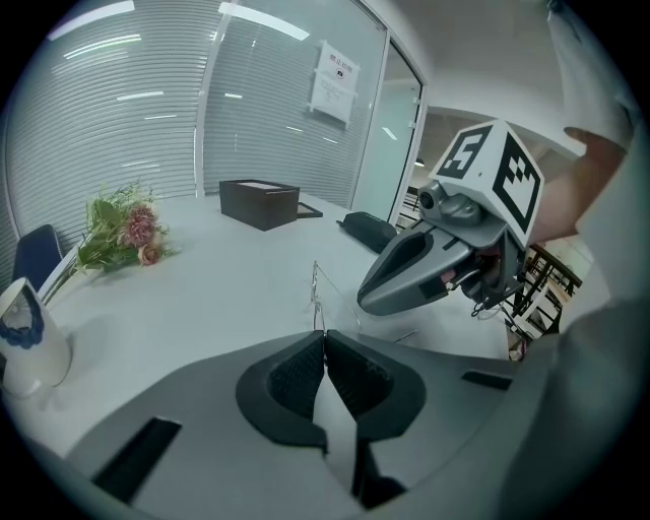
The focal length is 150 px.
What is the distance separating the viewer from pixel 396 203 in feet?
6.464

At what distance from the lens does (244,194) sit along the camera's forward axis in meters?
0.328

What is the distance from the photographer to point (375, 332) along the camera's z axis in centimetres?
16.3

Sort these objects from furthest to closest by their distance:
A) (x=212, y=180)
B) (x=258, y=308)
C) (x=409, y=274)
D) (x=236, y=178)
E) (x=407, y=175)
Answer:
(x=407, y=175), (x=236, y=178), (x=212, y=180), (x=258, y=308), (x=409, y=274)

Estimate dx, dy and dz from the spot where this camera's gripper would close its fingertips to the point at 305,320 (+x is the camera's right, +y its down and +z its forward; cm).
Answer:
(-2.9, 1.8, 5.5)

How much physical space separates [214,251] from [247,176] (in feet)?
2.010

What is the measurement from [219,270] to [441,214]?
282 mm

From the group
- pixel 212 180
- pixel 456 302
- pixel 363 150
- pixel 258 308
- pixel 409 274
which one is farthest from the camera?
pixel 363 150

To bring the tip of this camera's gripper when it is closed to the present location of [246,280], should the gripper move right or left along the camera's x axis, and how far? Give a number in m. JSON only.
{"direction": "left", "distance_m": 0.116}

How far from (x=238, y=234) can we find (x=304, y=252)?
0.158 metres

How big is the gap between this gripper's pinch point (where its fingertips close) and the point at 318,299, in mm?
87

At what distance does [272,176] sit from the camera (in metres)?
0.757

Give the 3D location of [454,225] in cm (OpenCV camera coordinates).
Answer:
(10.6, -2.5, 10.1)

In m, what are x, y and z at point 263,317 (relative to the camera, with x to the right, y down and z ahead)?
(-0.067, 0.067, 0.157)

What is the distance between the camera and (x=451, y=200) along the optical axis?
0.103m

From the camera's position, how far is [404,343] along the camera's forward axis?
153 millimetres

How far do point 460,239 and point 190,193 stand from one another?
0.857 meters

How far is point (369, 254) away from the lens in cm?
32.8

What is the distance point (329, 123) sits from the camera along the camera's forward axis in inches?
31.05

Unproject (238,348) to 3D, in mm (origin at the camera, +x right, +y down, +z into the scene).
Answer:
(-81, 87, 121)

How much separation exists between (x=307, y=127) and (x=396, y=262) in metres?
0.959

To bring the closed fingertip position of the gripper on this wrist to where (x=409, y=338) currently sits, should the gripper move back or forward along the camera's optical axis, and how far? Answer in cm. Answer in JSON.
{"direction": "forward", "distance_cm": 4.9}

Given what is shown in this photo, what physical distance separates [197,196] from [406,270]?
0.810 m

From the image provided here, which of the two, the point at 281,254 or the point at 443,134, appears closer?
the point at 281,254

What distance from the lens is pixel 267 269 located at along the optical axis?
0.228 m

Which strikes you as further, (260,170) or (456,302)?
(260,170)

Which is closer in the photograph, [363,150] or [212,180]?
[212,180]
